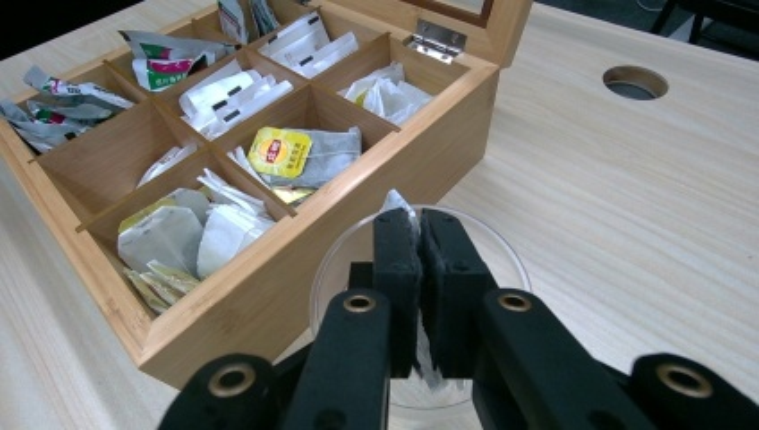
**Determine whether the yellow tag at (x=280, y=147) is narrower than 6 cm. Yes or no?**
yes

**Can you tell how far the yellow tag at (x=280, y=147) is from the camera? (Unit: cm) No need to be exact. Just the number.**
21

